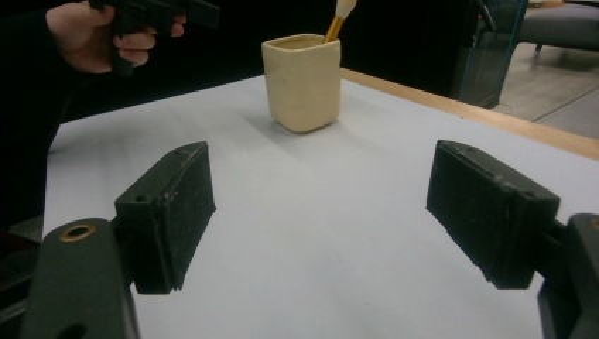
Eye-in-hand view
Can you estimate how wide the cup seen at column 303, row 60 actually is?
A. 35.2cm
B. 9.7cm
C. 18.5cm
B. 9.7cm
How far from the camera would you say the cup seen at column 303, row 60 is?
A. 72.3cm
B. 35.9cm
B. 35.9cm
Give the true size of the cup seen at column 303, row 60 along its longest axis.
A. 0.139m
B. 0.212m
A. 0.139m
